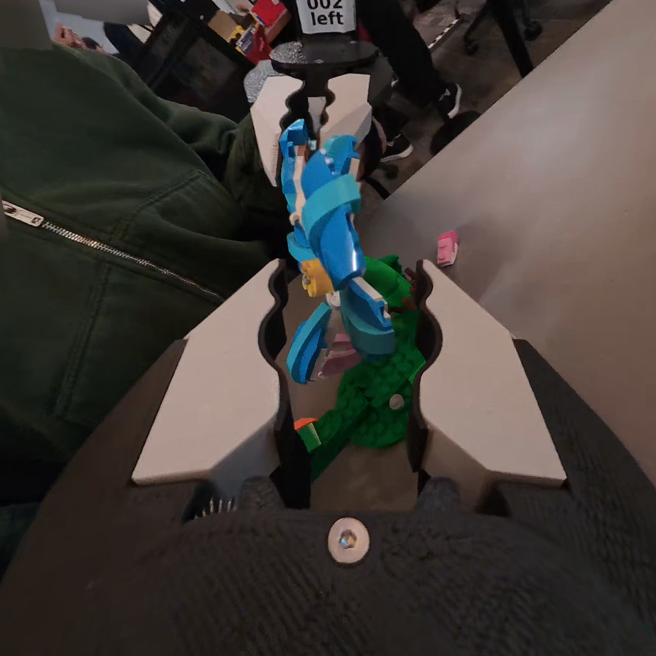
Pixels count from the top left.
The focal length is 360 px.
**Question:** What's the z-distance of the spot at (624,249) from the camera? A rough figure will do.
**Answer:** 14 centimetres

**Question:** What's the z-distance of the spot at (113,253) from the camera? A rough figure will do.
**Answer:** 32 centimetres

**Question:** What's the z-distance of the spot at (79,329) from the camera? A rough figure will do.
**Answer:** 31 centimetres

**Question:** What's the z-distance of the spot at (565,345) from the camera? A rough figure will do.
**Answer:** 14 centimetres

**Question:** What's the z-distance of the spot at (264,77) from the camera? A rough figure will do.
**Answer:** 22 centimetres

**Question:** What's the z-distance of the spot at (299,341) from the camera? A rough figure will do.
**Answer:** 16 centimetres

